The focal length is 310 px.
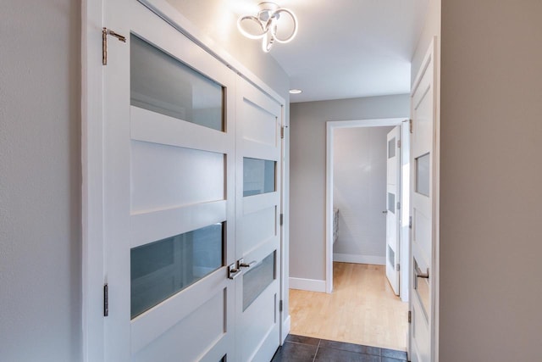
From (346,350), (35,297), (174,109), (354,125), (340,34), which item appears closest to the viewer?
(35,297)

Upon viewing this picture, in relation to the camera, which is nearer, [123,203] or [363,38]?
[123,203]

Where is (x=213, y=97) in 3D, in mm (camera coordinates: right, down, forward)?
(-286, -419, 1561)

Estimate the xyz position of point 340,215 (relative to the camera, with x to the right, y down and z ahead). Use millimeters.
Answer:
(1146, 570, 5125)

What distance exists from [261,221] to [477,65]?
1.50m

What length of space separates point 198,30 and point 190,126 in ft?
1.41

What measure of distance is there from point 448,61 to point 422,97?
57 cm

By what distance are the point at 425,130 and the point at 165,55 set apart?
142cm

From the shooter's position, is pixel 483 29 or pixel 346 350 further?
pixel 346 350

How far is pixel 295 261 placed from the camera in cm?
395

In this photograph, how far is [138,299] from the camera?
1.10 meters

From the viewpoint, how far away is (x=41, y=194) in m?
0.77

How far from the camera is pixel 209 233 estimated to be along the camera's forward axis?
4.98 feet

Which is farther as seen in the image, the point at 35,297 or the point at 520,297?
the point at 520,297

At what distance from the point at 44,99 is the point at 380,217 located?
481 centimetres

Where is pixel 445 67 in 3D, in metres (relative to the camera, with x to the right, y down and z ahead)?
(0.75, -0.49, 1.34)

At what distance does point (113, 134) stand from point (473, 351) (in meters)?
1.65

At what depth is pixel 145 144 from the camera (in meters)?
1.10

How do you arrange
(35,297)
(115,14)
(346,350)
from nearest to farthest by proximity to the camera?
(35,297), (115,14), (346,350)

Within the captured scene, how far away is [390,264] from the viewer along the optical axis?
408cm

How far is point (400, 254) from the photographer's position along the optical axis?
359cm

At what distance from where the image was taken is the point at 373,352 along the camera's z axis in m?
2.52

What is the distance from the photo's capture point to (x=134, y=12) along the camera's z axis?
1.02m
